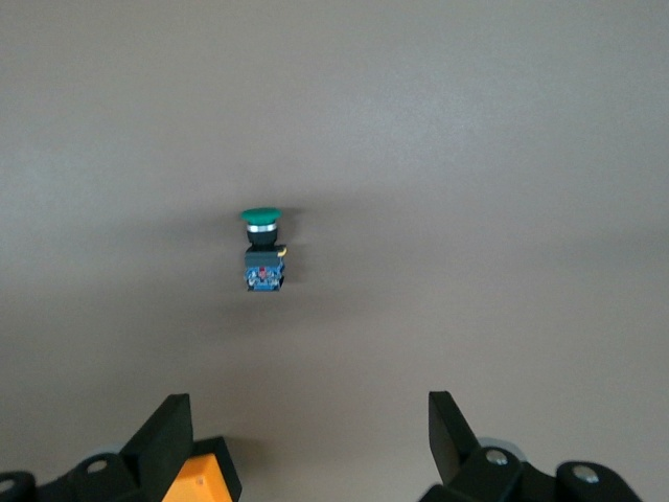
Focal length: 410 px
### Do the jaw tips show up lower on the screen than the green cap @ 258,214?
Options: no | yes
yes

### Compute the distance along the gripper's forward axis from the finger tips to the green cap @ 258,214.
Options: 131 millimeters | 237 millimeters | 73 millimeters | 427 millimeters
237 millimeters

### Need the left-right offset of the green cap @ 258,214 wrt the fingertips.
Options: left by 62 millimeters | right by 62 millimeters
left by 62 millimeters

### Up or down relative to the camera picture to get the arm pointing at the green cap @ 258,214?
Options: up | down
up

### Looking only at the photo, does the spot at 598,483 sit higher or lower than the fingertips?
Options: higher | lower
lower

